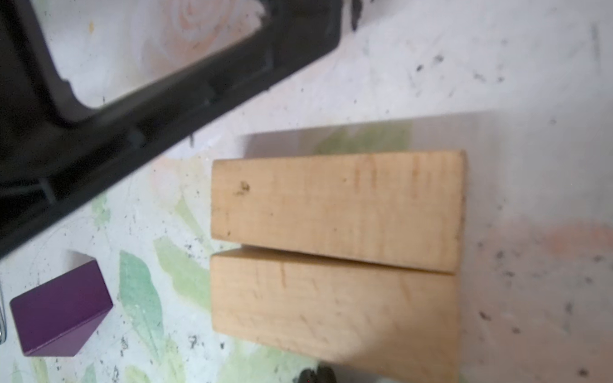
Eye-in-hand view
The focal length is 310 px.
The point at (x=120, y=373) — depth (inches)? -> 6.2 inches.
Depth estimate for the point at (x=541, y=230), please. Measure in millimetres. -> 66 millimetres.
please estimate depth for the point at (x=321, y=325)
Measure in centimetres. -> 7.9 centimetres.
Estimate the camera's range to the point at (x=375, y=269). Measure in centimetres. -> 7.2 centimetres.
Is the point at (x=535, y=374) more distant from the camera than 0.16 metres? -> No.
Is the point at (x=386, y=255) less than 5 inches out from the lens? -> Yes.
